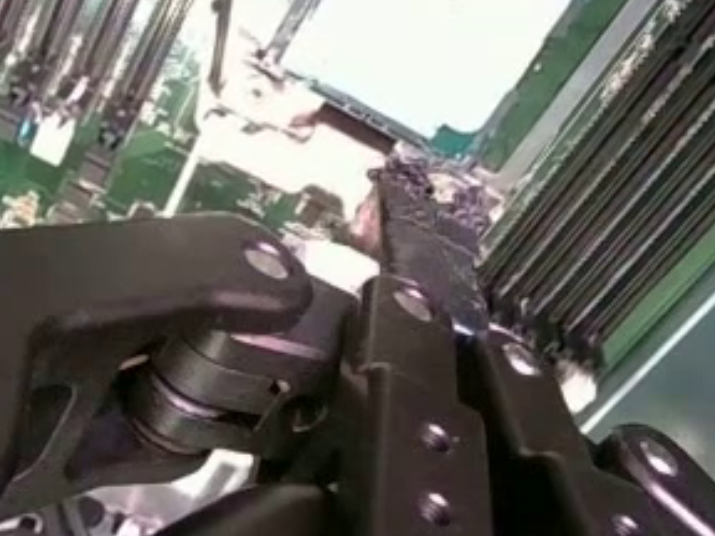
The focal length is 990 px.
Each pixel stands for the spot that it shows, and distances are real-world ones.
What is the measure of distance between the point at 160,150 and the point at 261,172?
0.091 ft

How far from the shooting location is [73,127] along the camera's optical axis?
208 millimetres

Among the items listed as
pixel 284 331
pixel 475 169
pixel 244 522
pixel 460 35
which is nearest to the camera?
pixel 244 522

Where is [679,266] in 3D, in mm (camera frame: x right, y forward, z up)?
(76, 235, 0)

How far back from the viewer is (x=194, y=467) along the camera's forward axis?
4.38 inches

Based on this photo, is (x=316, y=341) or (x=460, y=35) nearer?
(x=316, y=341)

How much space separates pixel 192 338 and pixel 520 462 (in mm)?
37

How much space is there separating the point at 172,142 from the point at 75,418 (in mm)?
136

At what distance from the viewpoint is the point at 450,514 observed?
83 millimetres

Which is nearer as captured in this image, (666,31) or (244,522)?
(244,522)

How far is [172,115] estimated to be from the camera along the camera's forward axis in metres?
0.222

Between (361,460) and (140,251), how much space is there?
0.034 metres

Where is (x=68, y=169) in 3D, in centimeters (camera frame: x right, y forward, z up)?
(-6.8, 23.1, 2.3)

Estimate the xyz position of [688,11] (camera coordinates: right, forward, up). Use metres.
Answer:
(0.067, 0.203, 0.052)

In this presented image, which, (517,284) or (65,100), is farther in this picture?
(517,284)

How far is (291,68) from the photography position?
0.208 m

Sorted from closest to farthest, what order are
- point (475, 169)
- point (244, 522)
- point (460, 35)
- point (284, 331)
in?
point (244, 522)
point (284, 331)
point (460, 35)
point (475, 169)

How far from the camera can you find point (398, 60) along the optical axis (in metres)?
0.204

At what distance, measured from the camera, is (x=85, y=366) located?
9.5 cm

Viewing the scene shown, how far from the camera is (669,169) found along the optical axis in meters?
0.222

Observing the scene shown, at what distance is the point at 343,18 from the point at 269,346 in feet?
0.355

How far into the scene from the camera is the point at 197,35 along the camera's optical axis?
8.27 inches
